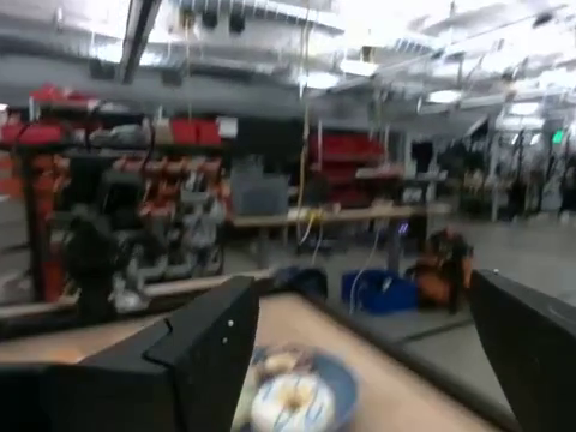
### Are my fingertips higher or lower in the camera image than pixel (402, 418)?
higher

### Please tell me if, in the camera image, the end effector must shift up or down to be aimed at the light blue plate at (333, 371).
down

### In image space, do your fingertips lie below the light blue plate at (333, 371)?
no

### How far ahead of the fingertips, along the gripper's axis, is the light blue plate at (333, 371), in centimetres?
27.3

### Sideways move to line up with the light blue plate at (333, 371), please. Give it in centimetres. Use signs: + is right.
-0.5

